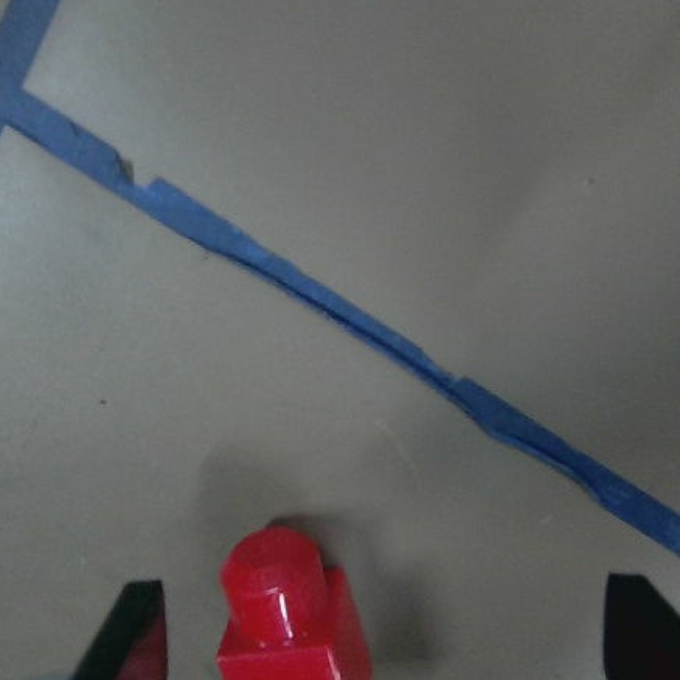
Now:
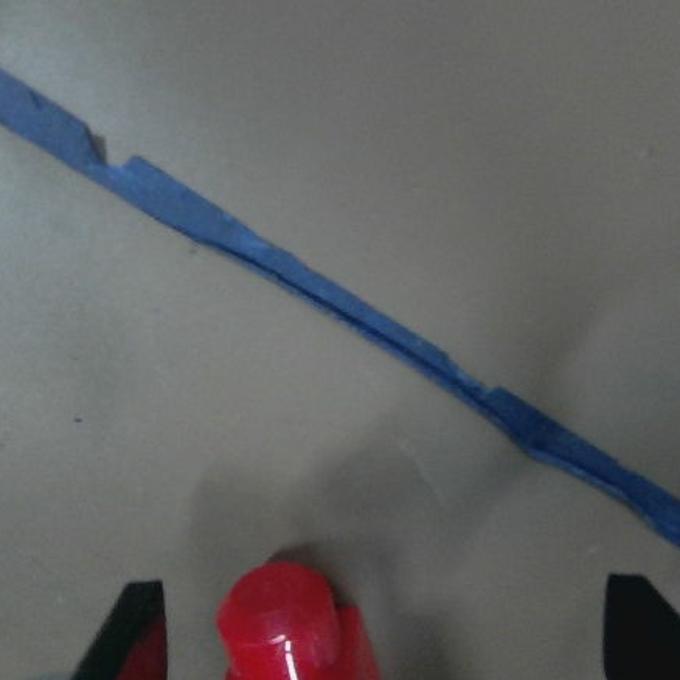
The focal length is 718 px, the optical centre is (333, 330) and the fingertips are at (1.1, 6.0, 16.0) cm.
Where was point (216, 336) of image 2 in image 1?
[223, 331]
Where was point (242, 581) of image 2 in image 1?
[243, 542]
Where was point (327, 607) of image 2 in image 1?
[315, 565]
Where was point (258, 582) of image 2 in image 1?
[257, 543]
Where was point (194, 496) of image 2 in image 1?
[202, 469]
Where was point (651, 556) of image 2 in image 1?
[596, 526]
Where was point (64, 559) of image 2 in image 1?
[87, 525]
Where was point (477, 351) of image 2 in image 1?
[446, 346]
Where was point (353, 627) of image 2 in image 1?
[338, 584]
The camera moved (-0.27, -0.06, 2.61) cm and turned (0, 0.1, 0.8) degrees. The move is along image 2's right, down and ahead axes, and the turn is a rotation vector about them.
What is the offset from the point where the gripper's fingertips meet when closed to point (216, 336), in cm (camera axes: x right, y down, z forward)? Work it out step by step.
Match in image 1: (223, 331)
Lens distortion: small
Without the rotation = (223, 331) rotated by (0, -0.1, -0.8) degrees = (222, 333)
Shift in x = 222 - 216 = 6 px, too small to triangulate
Depth ≈ 15.6 cm
Right of the camera = (x - centre x) · depth / focal length = (216 - 333) · 15.6 / 718 = -2.5 cm
Down from the camera = (y - centre y) · depth / focal length = (336 - 330) · 15.6 / 718 = 0.1 cm
Offset = (right, down, depth) - fingertips = (-2.5, 0.1, 15.6) - (1.1, 6.0, 16.0) = (-3.6, -5.9, -0.4) cm
Would closing now pinch that exact spot? no
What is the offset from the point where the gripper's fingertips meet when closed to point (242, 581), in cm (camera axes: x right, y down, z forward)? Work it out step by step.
Match in image 1: (243, 542)
Lens distortion: small
Without the rotation = (243, 542) rotated by (0, -0.1, -0.8) degrees = (245, 543)
Shift in y = 543 - 581 = -38 px
Pixels from centre = 543 - 330 = 213 px
Depth = (focal length · move down - pixels from centre · move ahead) / shift = (718 · (-0.06) - 213 · 2.61) / (-38) = (-43.08 - 555.93) / (-38) = -599.01 / (-38) = 15.8 cm
Right of the camera = (x - centre x) · depth / focal length = (242 - 333) · 15.8 / 718 = -2.0 cm
Down from the camera = (y - centre y) · depth / focal length = (581 - 330) · 15.8 / 718 = 5.5 cm
Offset = (right, down, depth) - fingertips = (-2.0, 5.5, 15.8) - (1.1, 6.0, 16.0) = (-3.1, -0.5, -0.2) cm
Would closing now pinch that exact spot? maybe
